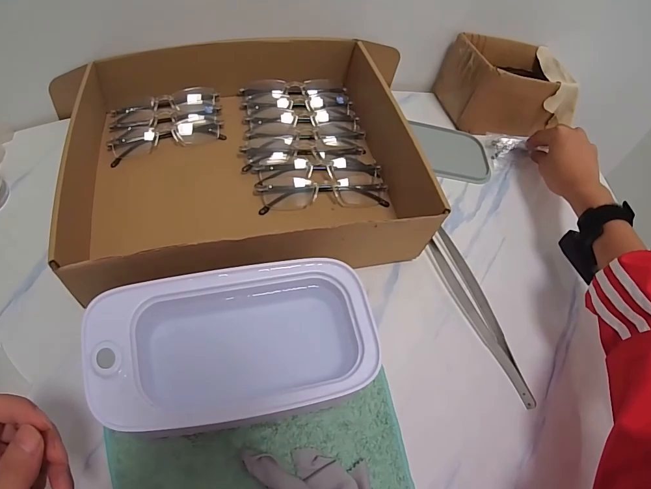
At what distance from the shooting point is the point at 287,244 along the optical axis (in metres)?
0.296

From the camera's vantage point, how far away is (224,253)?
282mm

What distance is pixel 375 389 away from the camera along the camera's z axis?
0.323 m

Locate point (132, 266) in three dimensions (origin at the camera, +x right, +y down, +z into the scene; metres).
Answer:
(-0.137, 0.014, 0.261)

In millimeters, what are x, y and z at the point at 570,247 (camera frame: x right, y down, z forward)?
(283, 0, 399)

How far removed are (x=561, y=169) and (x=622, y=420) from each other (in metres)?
0.288

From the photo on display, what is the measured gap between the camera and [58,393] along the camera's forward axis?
26.8 cm

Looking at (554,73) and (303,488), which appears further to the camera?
(554,73)

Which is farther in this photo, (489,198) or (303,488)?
(489,198)

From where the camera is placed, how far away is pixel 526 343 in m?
0.362

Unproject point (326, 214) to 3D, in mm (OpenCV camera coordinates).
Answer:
(1, -30, 401)

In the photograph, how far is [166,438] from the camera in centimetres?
27.6

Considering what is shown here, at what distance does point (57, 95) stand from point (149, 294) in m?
0.328

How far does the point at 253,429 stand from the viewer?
0.292 metres

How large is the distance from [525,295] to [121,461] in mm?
427

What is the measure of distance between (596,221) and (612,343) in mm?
130

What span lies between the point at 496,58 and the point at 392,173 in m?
0.271

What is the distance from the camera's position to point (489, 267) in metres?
0.408

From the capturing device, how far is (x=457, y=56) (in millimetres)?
468

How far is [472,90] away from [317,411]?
424 millimetres
